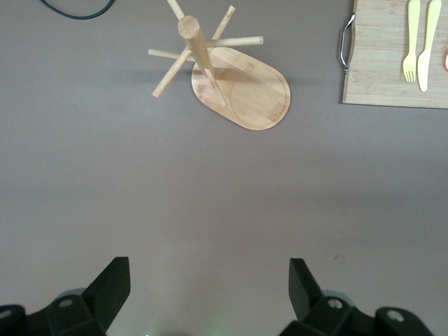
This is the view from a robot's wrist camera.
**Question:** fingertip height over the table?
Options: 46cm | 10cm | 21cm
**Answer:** 46cm

